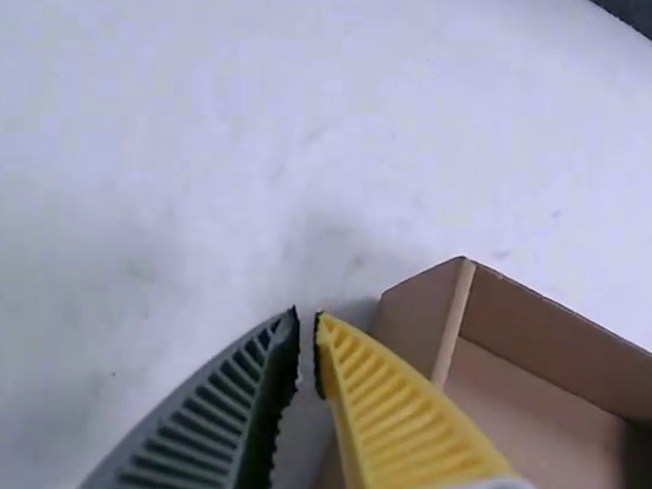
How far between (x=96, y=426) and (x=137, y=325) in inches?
1.23

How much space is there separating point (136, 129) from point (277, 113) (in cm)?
5.6

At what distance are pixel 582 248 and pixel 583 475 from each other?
0.348ft

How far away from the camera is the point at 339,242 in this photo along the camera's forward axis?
0.208m

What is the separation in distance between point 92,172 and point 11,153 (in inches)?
0.95

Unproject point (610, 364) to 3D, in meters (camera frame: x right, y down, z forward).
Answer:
(0.100, 0.042, 0.183)

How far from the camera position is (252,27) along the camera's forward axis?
230mm

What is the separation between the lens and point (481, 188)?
24.8 cm

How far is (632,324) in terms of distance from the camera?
0.249m

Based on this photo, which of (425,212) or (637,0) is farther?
(637,0)

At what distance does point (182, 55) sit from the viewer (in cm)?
21.2

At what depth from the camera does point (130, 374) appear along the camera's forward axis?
0.544 ft

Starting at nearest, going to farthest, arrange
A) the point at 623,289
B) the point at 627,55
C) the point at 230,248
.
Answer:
the point at 230,248, the point at 623,289, the point at 627,55

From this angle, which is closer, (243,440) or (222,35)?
(243,440)

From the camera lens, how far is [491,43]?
0.291 m

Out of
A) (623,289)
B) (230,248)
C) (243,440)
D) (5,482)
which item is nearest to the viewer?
(243,440)

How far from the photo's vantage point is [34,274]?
0.538 ft

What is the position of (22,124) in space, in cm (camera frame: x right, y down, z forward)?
(-10.0, -4.0, 17.9)

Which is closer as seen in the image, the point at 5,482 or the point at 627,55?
the point at 5,482

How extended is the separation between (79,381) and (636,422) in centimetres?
21.9

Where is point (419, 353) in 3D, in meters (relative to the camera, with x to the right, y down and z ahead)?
(0.026, 0.031, 0.149)

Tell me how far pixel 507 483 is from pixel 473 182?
184 millimetres

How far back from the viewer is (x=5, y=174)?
17.2 centimetres
